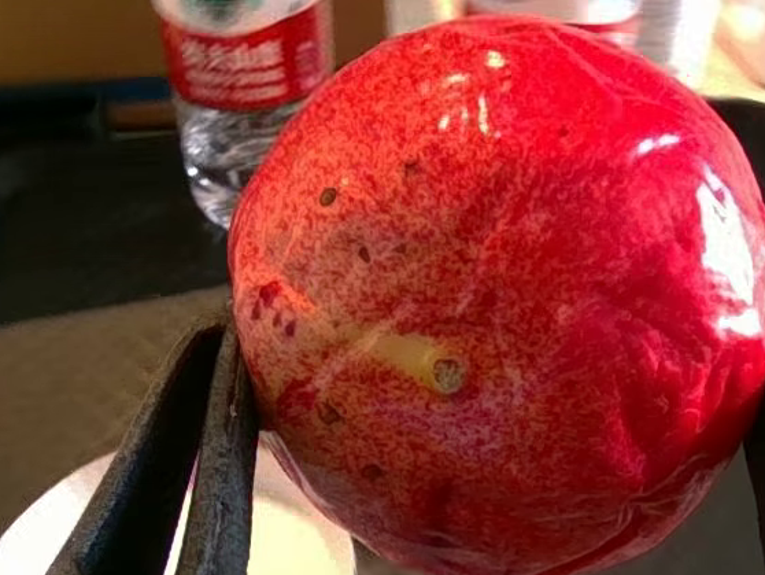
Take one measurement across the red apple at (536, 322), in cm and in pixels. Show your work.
Physical size ≈ 6.1 cm
Edges: (276, 143), (730, 456)
Size in pixels = √((730 - 276)² + (456 - 143)²) = 551 px
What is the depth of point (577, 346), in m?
0.085
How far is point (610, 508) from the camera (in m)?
0.093
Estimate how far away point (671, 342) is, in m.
0.087
